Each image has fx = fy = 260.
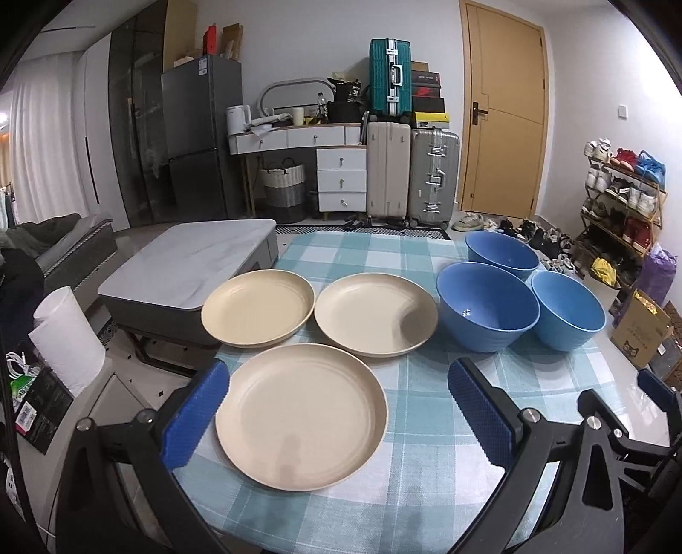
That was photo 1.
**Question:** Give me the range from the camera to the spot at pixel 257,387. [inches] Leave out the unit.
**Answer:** 11.8

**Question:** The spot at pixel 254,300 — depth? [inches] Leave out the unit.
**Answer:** 17.6

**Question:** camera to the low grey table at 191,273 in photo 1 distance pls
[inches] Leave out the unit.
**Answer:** 28.2

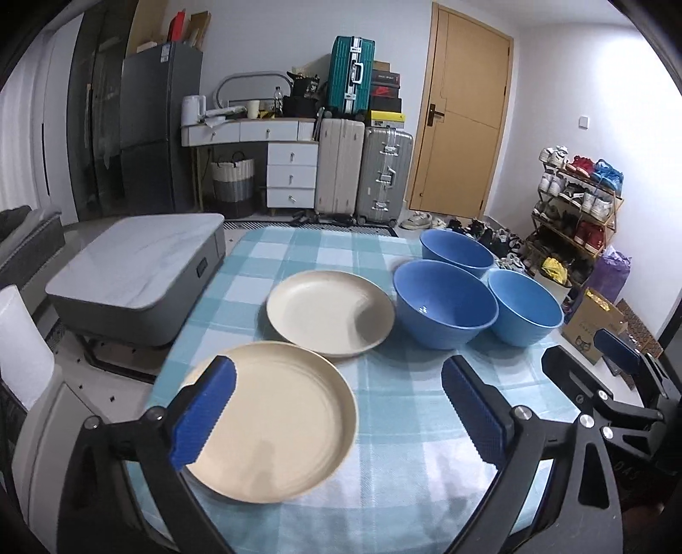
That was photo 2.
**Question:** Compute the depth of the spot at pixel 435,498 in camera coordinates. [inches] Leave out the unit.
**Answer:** 7.5

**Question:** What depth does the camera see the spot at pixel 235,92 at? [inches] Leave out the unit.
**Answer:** 62.8

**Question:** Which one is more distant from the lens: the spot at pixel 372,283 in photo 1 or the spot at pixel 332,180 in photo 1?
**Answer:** spot at pixel 332,180 in photo 1

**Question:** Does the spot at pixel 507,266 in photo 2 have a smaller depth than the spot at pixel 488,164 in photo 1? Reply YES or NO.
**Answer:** YES

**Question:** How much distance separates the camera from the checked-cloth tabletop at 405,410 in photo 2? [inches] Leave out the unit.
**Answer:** 11.3

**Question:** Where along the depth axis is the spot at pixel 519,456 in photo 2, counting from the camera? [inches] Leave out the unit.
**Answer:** 1.8

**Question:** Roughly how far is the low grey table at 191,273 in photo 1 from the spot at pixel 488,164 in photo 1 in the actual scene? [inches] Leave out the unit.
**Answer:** 96.0

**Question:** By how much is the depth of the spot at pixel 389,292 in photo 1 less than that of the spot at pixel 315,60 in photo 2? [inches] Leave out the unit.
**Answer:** 42.0

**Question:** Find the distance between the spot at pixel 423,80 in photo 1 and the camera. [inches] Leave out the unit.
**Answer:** 55.0

